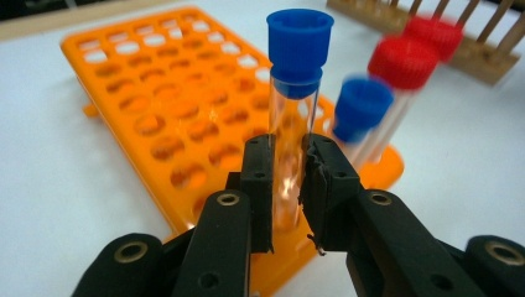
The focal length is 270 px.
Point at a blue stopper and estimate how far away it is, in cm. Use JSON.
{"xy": [305, 34], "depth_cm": 5.7}
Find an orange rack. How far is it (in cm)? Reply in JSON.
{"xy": [173, 77], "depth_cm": 18.8}
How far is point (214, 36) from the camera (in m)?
0.235
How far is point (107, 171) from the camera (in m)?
0.191
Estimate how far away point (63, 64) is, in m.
0.268
